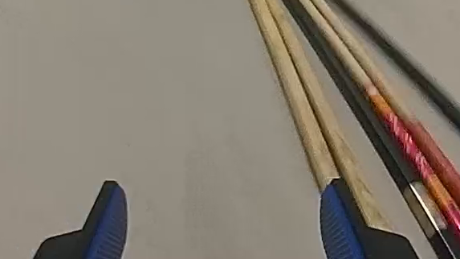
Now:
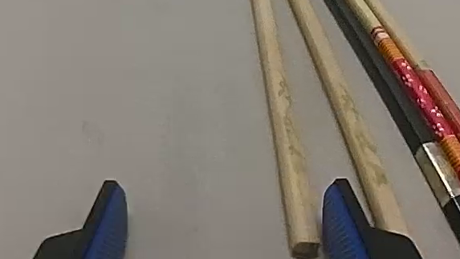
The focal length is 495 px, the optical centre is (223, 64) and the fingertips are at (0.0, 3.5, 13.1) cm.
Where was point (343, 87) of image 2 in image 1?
[341, 137]
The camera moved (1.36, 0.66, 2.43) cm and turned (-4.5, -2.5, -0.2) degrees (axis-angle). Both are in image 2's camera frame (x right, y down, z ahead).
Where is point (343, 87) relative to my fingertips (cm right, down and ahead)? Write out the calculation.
Match in image 1: (341, 137)
Lens distortion: small
Without the rotation = (341, 137) rotated by (4.5, 2.5, 0.2) degrees = (363, 99)
Disparity in x = 363 − 343 = 20 px
Pixels from centre = 363 − 223 = 140 px
Depth = (focal length × move right − pixels from centre × move ahead) ÷ disparity = (495 × 1.36 − 140 × 2.43) ÷ 20 = (673.2 − 340.2) ÷ 20 = 333 ÷ 20 = 16.6 cm
Right of the camera = (x − centre x) × depth ÷ focal length = (343 − 223) × 16.6 ÷ 495 = 4.0 cm
Down from the camera = (y − centre y) × depth ÷ focal length = (87 − 64) × 16.6 ÷ 495 = 0.8 cm
From the fingertips = (right, down, depth) − fingertips = (4.0, 0.8, 16.6) − (0.0, 3.5, 13.1) = (4.0, -2.7, 3.5) cm
If I closed now, would that point be between the fingertips? no
